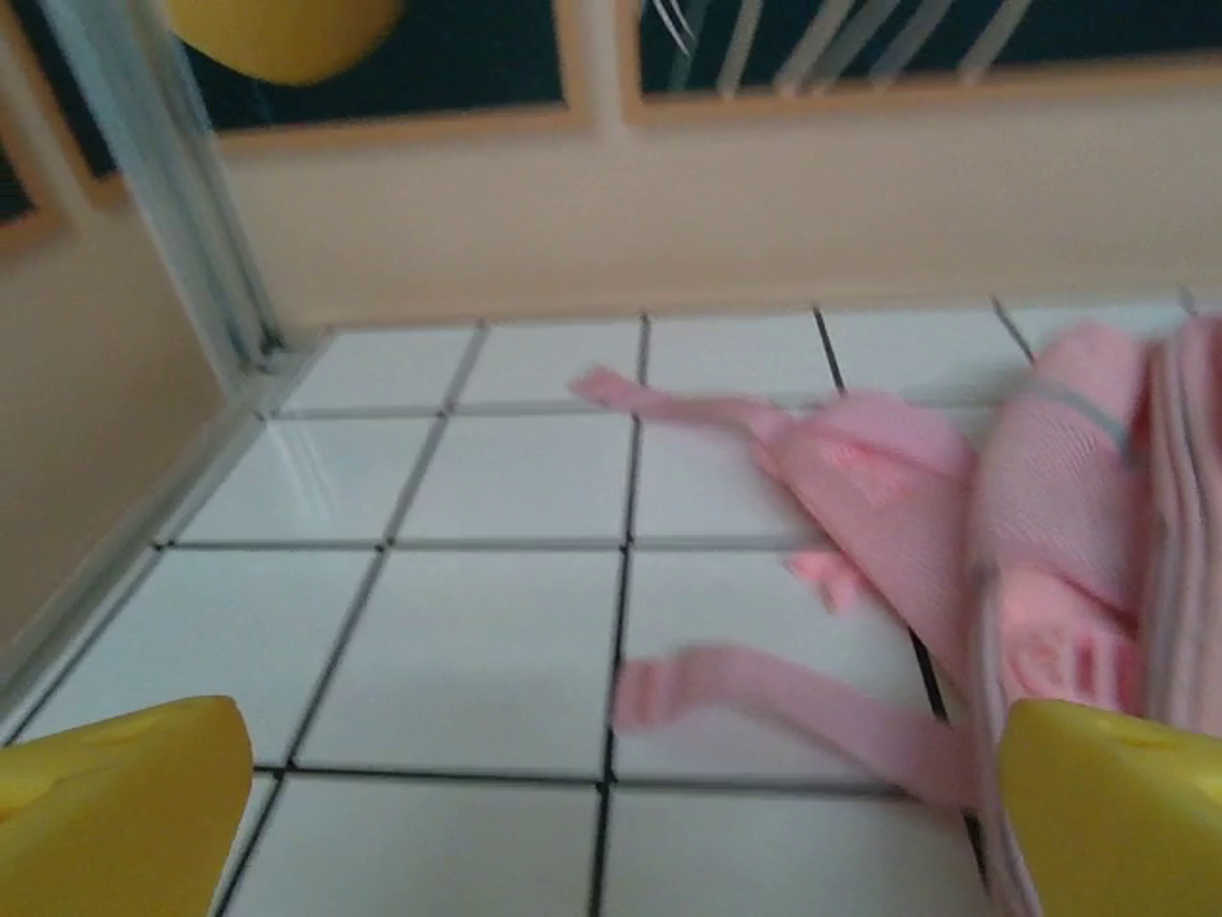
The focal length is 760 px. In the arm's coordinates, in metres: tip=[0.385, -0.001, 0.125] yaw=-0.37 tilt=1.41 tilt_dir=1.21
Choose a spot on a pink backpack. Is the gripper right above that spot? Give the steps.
Pink backpack: at (1012, 554)
Where the gripper would land: below the image
Error right in the image ≈ 0.112 m
Error up in the image ≈ 0.108 m
Image right, in the arm's axes = (cos(yaw), sin(yaw)) = (cos(-0.37), sin(-0.37)) = (0.932, -0.362)
Image up, in the arm's axes = (-sin(yaw), cos(yaw)) = (0.362, 0.932)
Move = error right × image right + error up × image up = 0.112 × (0.932, -0.362) + 0.108 × (0.362, 0.932) = (0.143, 0.060) m
Target = tip + move = (0.385, -0.001) + (0.143, 0.060) = (0.528, 0.059) m
Distance to move = √(0.143² + 0.060²) = 0.155 m
Lined up (within 0.02 m)? 0.155 ≥ 0.02, so no
